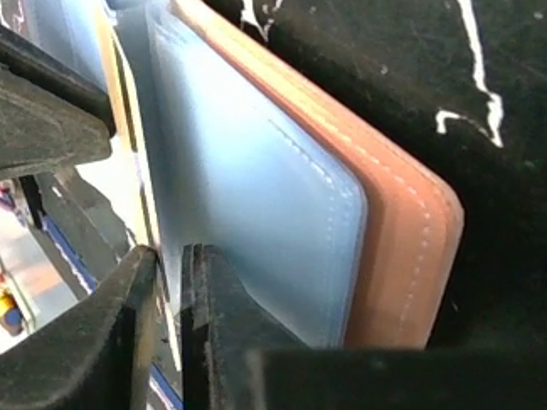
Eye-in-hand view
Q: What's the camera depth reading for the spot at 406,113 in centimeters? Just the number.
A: 9.5
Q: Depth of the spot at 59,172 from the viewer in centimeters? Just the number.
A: 30.7
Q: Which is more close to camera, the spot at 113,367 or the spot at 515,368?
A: spot at 515,368
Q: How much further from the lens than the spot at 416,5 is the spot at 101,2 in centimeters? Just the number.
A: 5.2
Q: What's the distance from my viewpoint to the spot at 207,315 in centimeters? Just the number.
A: 9.7
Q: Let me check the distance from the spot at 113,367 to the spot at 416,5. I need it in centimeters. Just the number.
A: 6.1
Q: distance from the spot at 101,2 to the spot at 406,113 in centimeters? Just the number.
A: 7.5
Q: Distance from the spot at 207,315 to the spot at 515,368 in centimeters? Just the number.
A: 6.6
